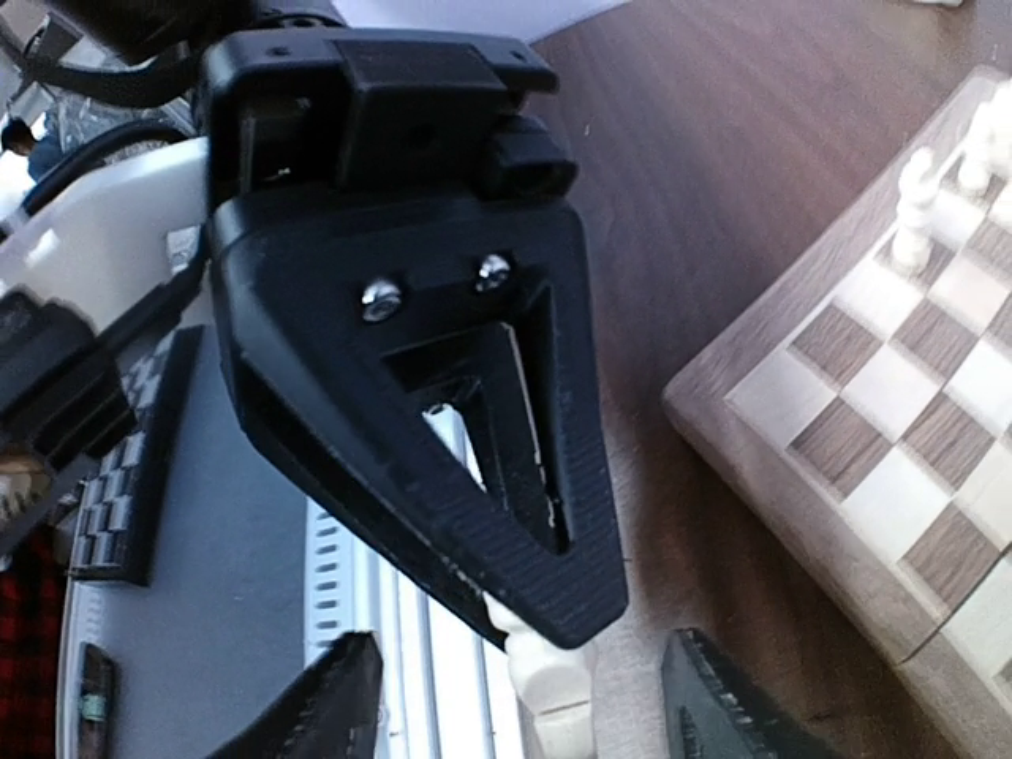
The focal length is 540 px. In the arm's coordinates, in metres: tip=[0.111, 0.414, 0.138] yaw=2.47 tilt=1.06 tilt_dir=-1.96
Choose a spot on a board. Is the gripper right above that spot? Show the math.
Board: at (851, 404)
Going straight down, the gripper lands at: (522, 662)
Gap right in the picture ≈ 0.090 m
Gap up in the picture ≈ 0.081 m
Picture right, in the arm's axes = (cos(yaw), sin(yaw)) = (cos(2.47), sin(2.47)) = (-0.783, 0.622)
Picture up, in the arm's axes = (-sin(yaw), cos(yaw)) = (-0.622, -0.783)
Move = gap right × picture right + gap up × picture up = 0.090 × (-0.783, 0.622) + 0.081 × (-0.622, -0.783) = (-0.121, -0.007) m
Goal = tip + move = (0.111, 0.414) + (-0.121, -0.007) = (-0.010, 0.407) m
Distance to move = √((-0.121)² + (-0.007)²) = 0.121 m
Lined up (within 0.02 m)? 0.121 ≥ 0.02, so no
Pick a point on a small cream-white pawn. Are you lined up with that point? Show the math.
Small cream-white pawn: at (919, 188)
Going straight down, the gripper lands at: (522, 662)
Gap right in the picture ≈ 0.138 m
Gap up in the picture ≈ 0.130 m
Picture right, in the arm's axes = (cos(yaw), sin(yaw)) = (cos(2.47), sin(2.47)) = (-0.783, 0.622)
Picture up, in the arm's axes = (-sin(yaw), cos(yaw)) = (-0.622, -0.783)
Move = gap right × picture right + gap up × picture up = 0.138 × (-0.783, 0.622) + 0.130 × (-0.622, -0.783) = (-0.189, -0.016) m
Goal = tip + move = (0.111, 0.414) + (-0.189, -0.016) = (-0.078, 0.398) m
Distance to move = √((-0.189)² + (-0.016)²) = 0.190 m
Lined up (within 0.02 m)? 0.190 ≥ 0.02, so no
